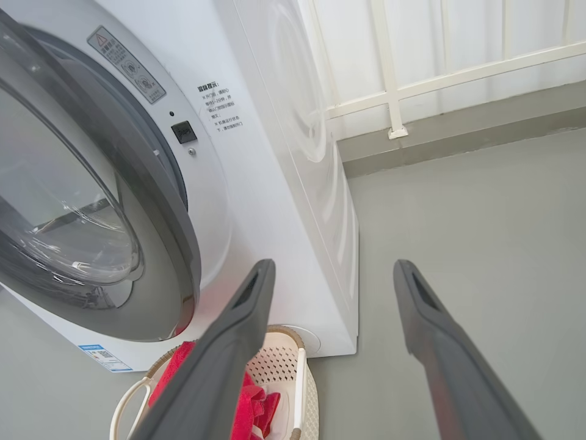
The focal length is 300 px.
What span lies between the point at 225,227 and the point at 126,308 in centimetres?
19.7

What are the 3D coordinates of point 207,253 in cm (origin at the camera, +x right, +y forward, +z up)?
(-12.6, 46.0, -5.1)

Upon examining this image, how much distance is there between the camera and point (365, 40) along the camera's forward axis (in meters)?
1.009

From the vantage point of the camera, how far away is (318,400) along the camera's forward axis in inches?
19.86

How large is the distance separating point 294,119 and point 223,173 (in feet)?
0.450

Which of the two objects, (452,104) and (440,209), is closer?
(440,209)

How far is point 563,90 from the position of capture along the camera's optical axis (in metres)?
0.955

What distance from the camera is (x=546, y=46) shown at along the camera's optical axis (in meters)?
0.922

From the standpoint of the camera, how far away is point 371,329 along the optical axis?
581 millimetres

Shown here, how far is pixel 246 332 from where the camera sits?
79 millimetres

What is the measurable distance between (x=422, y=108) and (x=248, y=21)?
104.3 centimetres

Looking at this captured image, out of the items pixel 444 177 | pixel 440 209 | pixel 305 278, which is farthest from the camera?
pixel 444 177

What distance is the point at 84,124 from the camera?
23.3 cm

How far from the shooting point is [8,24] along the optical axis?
204mm

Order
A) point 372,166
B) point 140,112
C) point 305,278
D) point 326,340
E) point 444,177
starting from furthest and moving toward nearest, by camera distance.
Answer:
point 372,166 > point 444,177 > point 326,340 > point 305,278 > point 140,112

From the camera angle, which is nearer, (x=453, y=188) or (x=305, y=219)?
(x=305, y=219)

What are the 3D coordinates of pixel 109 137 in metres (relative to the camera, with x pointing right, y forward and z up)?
(-0.141, 0.242, 0.064)

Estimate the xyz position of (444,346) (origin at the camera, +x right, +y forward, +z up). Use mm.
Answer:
(34, 64, -29)

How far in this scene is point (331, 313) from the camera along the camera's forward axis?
0.470 meters

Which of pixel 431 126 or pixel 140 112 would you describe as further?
pixel 431 126

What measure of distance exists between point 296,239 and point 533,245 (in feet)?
1.796

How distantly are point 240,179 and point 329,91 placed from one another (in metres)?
0.895

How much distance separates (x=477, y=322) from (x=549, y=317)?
0.117m
